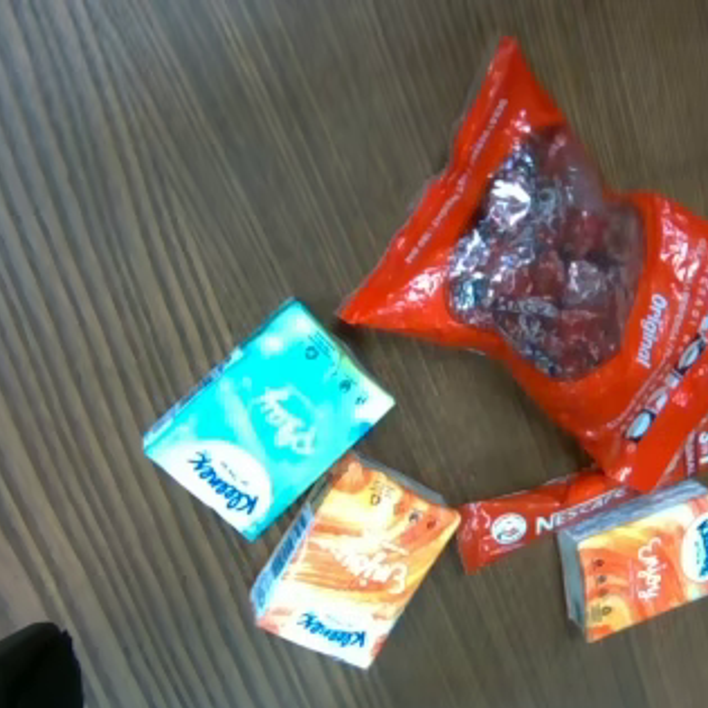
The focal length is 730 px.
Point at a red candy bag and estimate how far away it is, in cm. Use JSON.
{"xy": [567, 277], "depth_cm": 26.6}
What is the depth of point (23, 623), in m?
0.272
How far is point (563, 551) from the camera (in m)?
0.328
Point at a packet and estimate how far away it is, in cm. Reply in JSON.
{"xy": [374, 527], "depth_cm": 27.6}
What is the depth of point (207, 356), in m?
0.269
